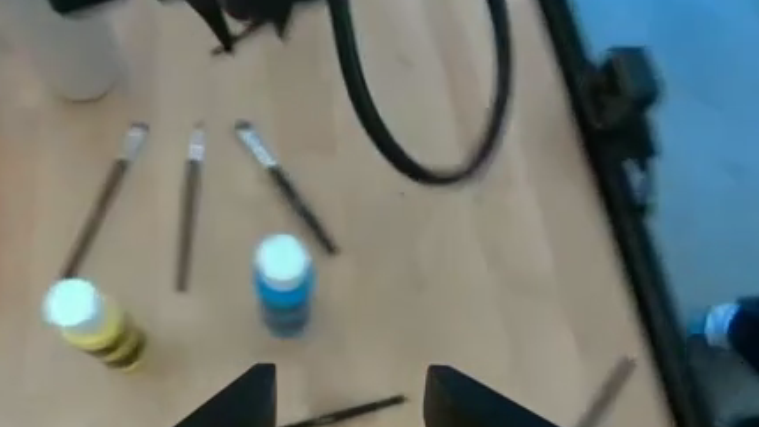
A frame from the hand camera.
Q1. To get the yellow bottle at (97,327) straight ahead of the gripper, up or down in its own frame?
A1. Down

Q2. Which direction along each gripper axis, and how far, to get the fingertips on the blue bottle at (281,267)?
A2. Left 19mm / down 36mm / forward 191mm

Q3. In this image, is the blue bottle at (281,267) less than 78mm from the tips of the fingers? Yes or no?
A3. No

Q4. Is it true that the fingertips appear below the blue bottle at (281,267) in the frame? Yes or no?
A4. Yes

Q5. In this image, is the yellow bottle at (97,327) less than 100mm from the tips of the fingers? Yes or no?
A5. No

